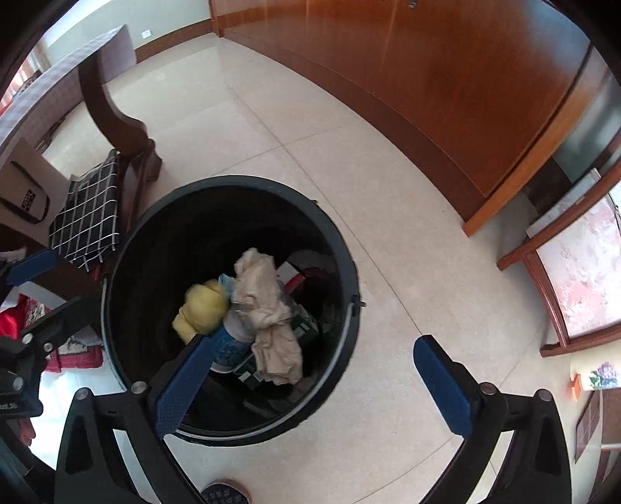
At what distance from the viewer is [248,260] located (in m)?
0.252

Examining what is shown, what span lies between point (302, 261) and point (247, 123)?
1.850 ft

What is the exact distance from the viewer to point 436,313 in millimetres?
416

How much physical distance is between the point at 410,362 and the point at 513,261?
0.338 metres

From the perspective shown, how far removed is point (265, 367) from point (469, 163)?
20.55 inches

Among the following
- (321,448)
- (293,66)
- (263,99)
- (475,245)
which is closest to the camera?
(321,448)

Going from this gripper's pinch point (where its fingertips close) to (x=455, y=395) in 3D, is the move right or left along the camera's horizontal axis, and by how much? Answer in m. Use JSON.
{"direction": "right", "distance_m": 0.049}

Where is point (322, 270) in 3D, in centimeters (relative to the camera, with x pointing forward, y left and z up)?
(24.6, -1.0, -0.3)

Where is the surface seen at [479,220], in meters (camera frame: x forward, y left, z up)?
(0.427, -0.369, 0.104)

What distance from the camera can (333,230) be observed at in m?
0.194

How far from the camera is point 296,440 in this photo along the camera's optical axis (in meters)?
0.331

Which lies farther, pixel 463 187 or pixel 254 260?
pixel 463 187

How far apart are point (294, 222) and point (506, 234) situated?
611 millimetres

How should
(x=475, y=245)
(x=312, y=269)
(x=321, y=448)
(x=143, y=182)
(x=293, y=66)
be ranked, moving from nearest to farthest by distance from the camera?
(x=312, y=269), (x=321, y=448), (x=143, y=182), (x=475, y=245), (x=293, y=66)

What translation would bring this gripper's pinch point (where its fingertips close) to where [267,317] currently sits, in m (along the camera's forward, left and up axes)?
(0.113, 0.048, -0.016)

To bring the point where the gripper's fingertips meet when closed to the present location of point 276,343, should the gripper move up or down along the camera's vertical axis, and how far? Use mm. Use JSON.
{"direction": "down", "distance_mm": 44}

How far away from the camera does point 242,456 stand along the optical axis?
313 millimetres

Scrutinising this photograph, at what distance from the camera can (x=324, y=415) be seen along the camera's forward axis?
13.74 inches

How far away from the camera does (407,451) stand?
0.318 m

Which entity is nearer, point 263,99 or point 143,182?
point 143,182

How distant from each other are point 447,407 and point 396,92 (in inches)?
24.56

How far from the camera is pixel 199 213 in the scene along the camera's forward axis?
0.781 feet

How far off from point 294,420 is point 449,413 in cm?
11.0

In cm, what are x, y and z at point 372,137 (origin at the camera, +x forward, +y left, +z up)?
(58.8, -16.9, 36.8)

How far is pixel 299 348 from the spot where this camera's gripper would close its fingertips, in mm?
143

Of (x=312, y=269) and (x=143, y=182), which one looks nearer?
(x=312, y=269)

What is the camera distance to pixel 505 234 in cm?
49.0
